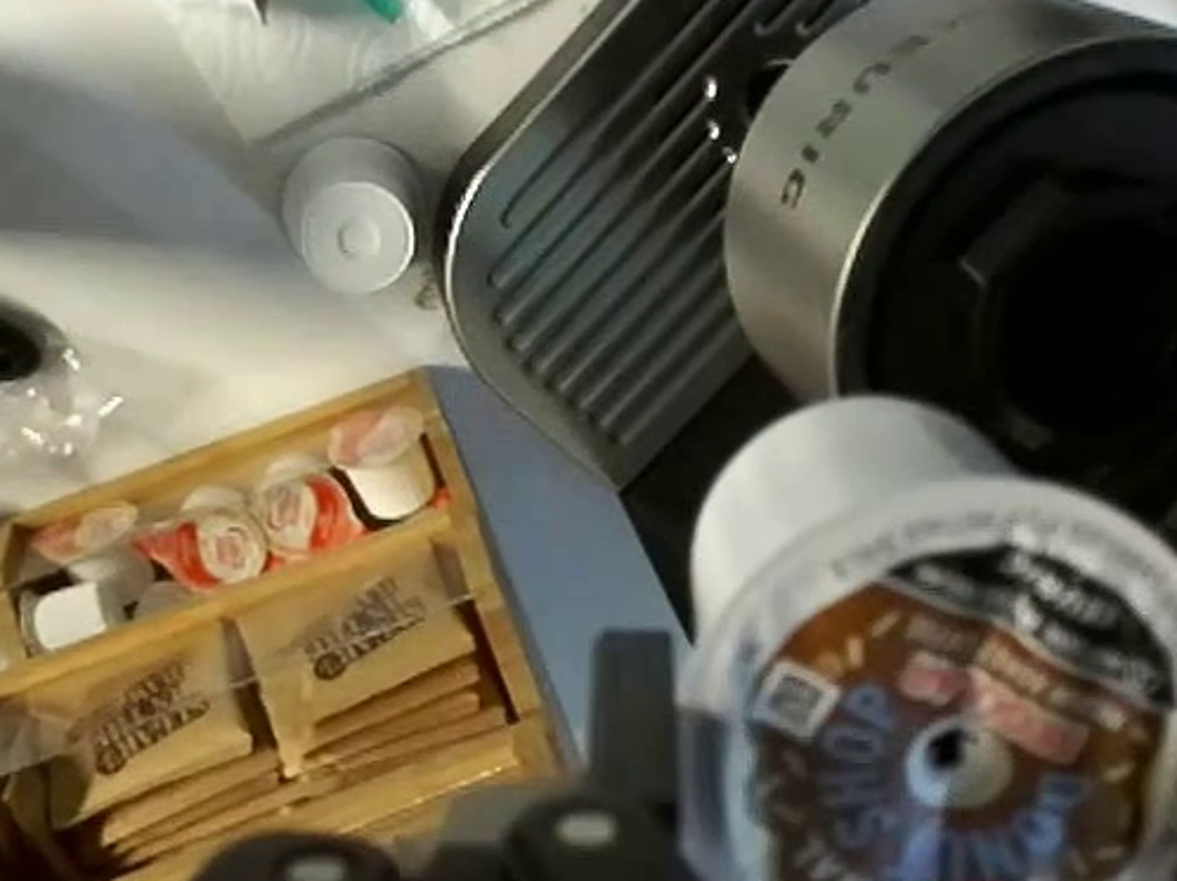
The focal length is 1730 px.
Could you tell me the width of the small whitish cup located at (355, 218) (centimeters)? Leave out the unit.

4.5

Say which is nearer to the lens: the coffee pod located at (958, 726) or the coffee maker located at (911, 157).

coffee pod

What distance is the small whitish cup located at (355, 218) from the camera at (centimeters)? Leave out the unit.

56.9

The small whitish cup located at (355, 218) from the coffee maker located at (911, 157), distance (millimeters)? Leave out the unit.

273

